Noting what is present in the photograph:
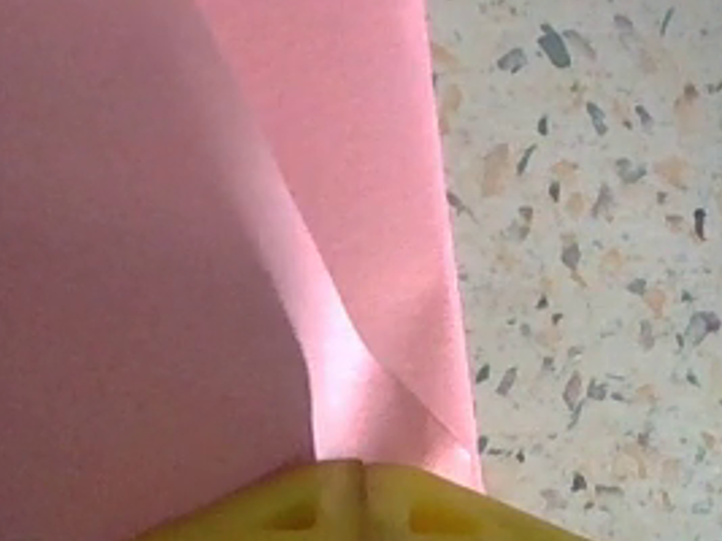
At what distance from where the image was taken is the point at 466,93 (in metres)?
0.102

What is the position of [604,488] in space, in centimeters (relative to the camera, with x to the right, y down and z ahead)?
(2.6, 2.3, 11.7)

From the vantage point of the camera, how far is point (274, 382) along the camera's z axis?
91 mm

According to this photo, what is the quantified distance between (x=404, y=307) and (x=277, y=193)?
18 millimetres

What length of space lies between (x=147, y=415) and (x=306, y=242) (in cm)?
1.9

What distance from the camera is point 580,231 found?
0.112m

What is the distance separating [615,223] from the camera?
115mm

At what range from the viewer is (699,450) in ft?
0.411

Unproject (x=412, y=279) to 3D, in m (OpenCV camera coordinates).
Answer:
(0.005, 0.001, 0.099)

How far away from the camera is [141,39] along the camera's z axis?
0.082 metres

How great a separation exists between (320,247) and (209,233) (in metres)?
0.011

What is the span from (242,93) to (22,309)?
24 millimetres

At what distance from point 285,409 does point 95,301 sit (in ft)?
0.062

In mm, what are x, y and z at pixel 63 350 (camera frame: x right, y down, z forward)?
(-23, 6, 83)

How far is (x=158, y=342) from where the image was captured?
0.086 metres

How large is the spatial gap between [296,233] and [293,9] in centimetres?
2.0

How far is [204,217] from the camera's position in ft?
0.282

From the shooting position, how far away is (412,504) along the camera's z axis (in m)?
0.085
